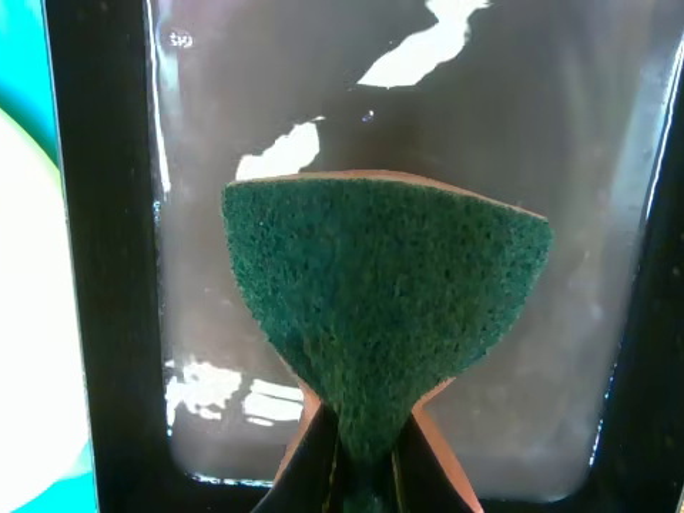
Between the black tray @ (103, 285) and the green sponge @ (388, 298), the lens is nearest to the green sponge.
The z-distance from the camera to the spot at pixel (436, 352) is 7.7 centimetres.
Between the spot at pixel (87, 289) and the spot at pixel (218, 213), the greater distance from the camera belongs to the spot at pixel (218, 213).
